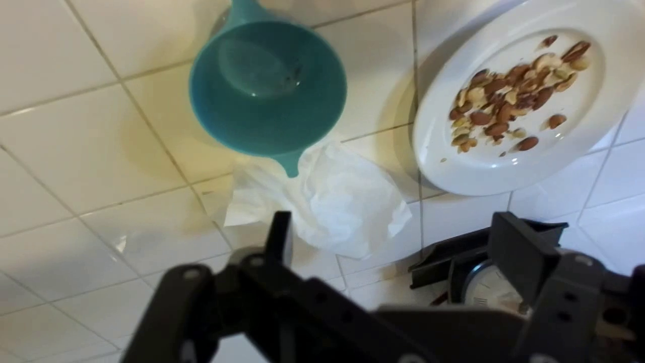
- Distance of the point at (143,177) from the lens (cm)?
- 33 cm
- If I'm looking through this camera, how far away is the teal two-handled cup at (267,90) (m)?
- 0.29 m
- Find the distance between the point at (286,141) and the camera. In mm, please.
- 267 mm
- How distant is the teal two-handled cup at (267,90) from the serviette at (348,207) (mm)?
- 143 mm
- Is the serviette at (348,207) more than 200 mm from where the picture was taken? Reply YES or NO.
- YES
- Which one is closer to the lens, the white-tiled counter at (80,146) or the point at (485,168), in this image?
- the white-tiled counter at (80,146)
